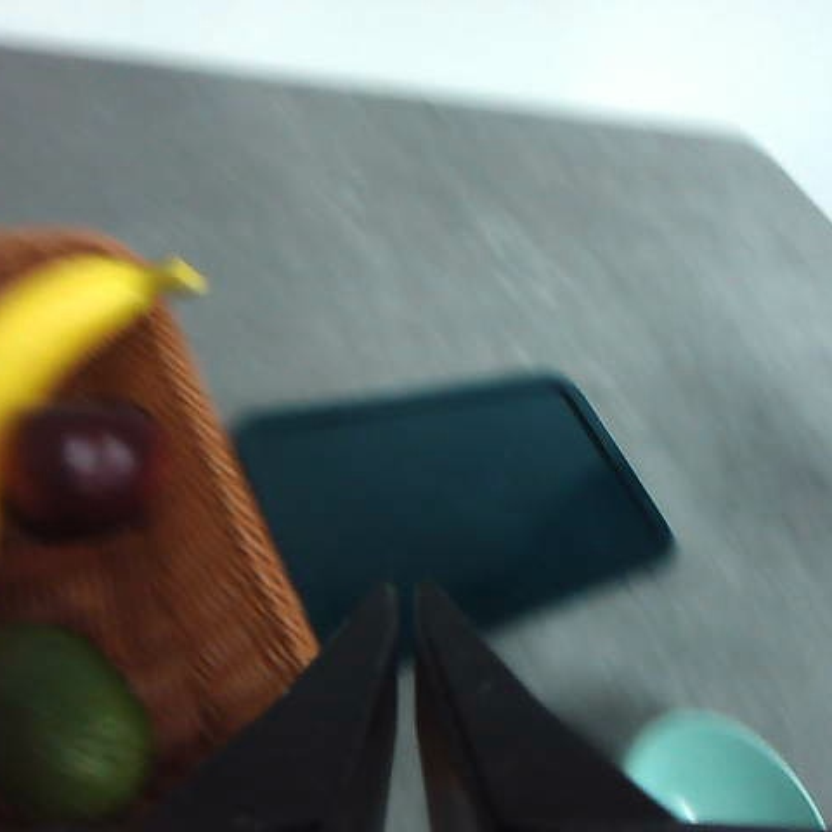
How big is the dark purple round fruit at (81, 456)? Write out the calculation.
Actual size ~ 5.5 cm
Edges: (81, 403), (81, 533)
Size in pixels = 533 - 403 = 130 px
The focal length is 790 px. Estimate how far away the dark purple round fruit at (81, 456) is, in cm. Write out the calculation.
Distance from the camera = focal length * actual size / size in pixels = 790 * 5.5 / 130 = 33.4 cm
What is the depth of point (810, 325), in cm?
82.5
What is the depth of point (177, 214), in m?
0.538
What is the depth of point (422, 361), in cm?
54.7
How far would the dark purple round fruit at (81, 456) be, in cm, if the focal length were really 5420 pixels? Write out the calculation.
Distance from the camera = focal length * actual size / size in pixels = 5420 * 5.5 / 130 = 229.3 cm
